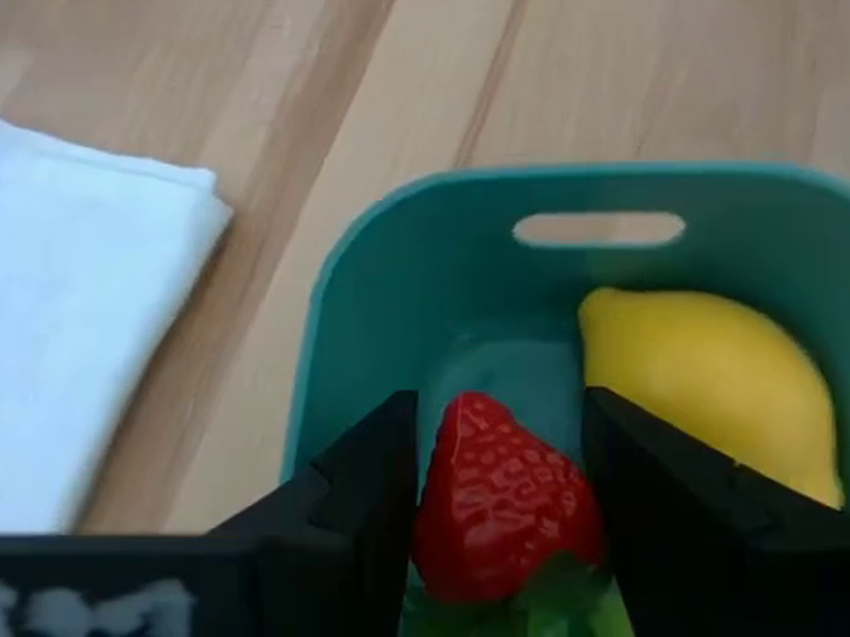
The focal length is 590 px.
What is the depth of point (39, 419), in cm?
16.7
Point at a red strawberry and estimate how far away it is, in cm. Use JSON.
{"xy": [506, 512], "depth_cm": 8.5}
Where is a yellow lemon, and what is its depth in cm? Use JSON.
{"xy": [688, 353], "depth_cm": 11.2}
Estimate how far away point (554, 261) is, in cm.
13.3
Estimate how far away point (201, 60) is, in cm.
21.5
